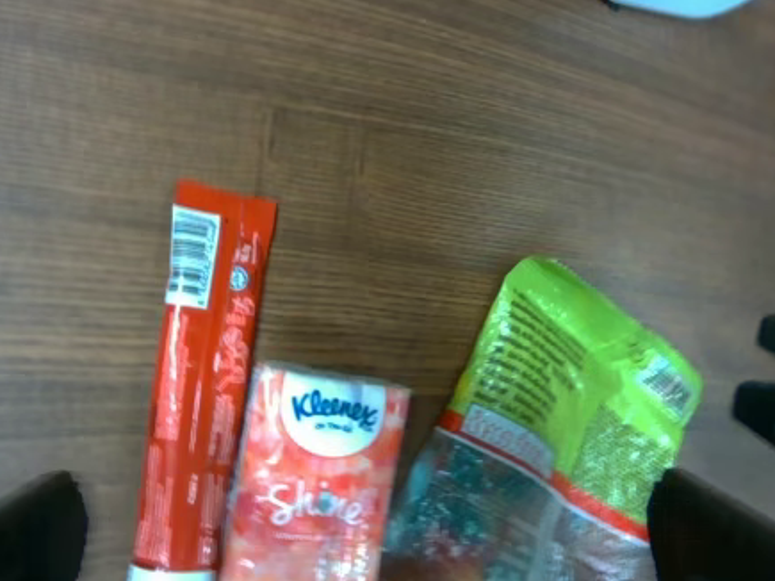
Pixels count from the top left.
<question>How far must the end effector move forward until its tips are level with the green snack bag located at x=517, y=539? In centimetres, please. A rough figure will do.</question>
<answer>The green snack bag located at x=517, y=539: 9 cm.</answer>
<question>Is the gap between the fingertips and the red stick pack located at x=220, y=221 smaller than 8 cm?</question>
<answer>no</answer>
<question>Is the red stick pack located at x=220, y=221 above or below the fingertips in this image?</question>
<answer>The red stick pack located at x=220, y=221 appears above the fingertips in the image.</answer>
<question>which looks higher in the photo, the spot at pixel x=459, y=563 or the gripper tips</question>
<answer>In the photo, the gripper tips appear higher than the spot at pixel x=459, y=563.</answer>
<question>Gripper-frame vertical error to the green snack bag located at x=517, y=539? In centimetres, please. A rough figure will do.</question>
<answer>Move the gripper 11 cm down.</answer>
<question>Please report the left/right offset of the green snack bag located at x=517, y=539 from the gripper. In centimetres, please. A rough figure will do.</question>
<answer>6 cm right.</answer>
